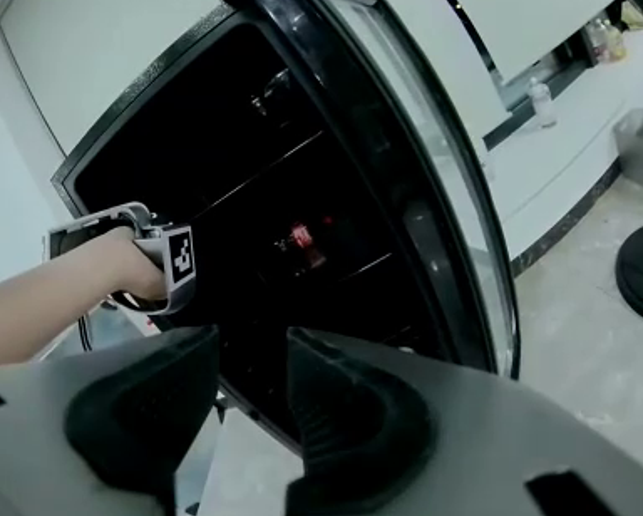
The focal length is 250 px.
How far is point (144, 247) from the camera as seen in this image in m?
0.19

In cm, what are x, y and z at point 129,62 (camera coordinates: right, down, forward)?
(-70.6, -74.1, 59.9)

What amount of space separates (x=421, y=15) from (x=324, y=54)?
93.8 cm

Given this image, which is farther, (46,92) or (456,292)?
(46,92)

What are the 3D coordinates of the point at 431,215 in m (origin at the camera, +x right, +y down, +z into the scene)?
(0.101, -0.036, 0.231)

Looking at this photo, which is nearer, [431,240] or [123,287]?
[123,287]

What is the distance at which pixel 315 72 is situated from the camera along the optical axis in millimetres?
177

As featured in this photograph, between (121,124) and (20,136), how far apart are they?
3.724ft

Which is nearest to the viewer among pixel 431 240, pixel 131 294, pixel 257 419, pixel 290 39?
pixel 290 39

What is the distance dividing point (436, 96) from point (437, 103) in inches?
0.51

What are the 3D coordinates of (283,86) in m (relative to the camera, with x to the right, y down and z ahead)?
(-0.034, -0.193, 0.244)

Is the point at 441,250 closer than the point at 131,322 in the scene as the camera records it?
Yes

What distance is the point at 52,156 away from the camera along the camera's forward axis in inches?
26.51

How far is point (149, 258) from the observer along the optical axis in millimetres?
192

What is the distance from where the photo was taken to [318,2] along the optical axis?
136mm

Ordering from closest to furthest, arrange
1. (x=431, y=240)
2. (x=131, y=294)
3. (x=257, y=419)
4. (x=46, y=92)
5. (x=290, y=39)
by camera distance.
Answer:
(x=290, y=39)
(x=131, y=294)
(x=431, y=240)
(x=257, y=419)
(x=46, y=92)

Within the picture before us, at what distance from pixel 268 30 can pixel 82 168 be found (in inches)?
11.40

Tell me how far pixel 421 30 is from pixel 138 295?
1.12 m

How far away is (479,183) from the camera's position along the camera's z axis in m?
0.50

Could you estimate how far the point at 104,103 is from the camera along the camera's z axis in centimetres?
65.2

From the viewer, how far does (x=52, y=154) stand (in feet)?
2.21

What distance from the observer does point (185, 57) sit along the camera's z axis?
0.18 metres

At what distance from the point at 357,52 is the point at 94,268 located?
0.27m
